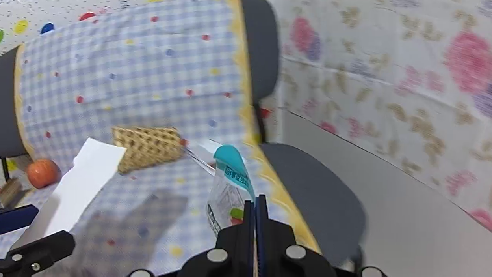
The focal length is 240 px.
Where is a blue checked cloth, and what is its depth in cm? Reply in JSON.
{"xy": [156, 64], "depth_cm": 45.8}
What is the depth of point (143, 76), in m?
0.46
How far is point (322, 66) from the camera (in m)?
0.63
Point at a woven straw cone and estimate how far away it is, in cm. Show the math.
Location: (149, 146)
Edges: (145, 127), (152, 165)
Apparent size = √((152 - 145)² + (165 - 127)²) = 39 px
Real size ≈ 7.5 cm
Distance from the camera = focal length · real size / apparent size = 240 · 7.5 / 39 = 46.2 cm
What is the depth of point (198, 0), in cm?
46.5
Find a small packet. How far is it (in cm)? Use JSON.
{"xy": [232, 188], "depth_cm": 14.1}
